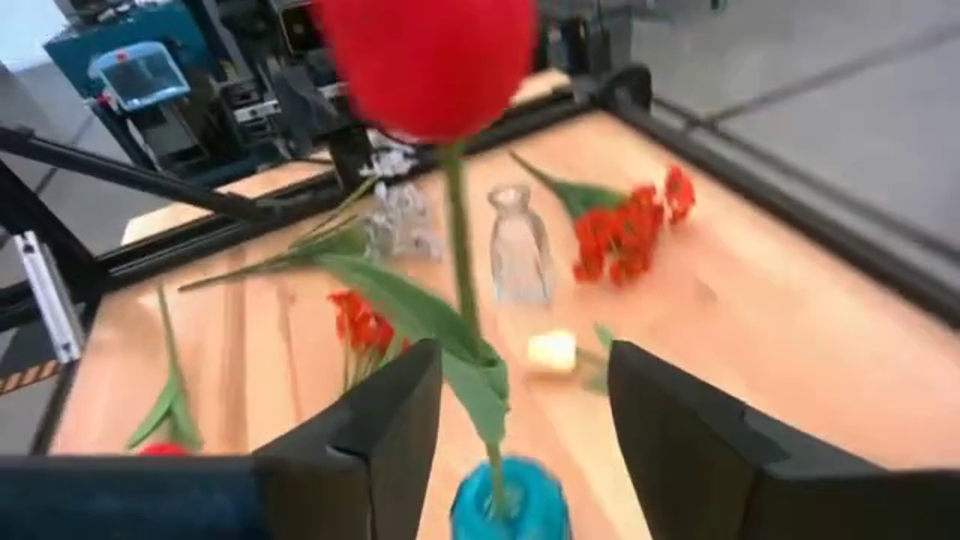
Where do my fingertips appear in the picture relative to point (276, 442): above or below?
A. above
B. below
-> A
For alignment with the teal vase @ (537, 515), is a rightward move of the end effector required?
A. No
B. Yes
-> B
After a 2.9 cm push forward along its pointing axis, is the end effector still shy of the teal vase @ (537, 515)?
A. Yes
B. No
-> A
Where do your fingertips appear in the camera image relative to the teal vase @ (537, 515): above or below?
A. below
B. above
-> B
